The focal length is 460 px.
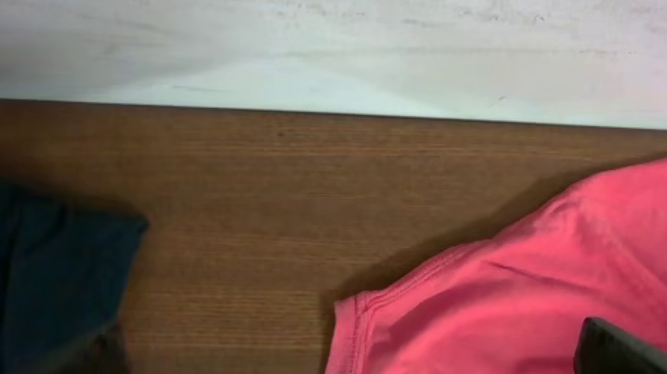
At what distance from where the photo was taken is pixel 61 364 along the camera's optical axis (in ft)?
0.254

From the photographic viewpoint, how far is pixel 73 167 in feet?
0.931

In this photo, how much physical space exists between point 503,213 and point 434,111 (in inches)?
3.22

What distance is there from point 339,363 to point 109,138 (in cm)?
19.5

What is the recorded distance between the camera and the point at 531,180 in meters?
0.310

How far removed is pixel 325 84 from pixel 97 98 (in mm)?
143

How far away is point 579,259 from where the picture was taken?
29.6cm

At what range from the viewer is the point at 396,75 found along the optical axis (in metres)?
0.258

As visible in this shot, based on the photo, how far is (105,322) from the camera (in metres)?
0.244

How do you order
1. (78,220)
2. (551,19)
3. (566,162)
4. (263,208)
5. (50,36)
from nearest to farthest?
(551,19) < (50,36) < (78,220) < (263,208) < (566,162)

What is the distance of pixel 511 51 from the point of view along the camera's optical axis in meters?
0.230

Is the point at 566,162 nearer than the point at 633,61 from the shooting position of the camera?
No

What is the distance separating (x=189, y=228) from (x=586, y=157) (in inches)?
10.75

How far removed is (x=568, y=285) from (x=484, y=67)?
0.154m

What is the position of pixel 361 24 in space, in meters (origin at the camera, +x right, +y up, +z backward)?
(0.013, 0.075, -0.211)

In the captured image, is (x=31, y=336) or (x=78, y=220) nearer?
(x=31, y=336)

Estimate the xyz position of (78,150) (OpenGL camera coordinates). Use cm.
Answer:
(-15.5, 2.2, -28.7)

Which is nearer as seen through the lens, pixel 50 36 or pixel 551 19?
pixel 551 19

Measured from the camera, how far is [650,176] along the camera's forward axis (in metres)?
0.318

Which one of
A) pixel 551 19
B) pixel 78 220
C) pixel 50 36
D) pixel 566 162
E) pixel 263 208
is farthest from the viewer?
pixel 566 162

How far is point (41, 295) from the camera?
8.85 inches

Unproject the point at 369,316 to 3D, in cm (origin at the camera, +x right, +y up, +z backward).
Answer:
(2.2, -7.7, -27.5)

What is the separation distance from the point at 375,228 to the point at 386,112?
0.257 feet
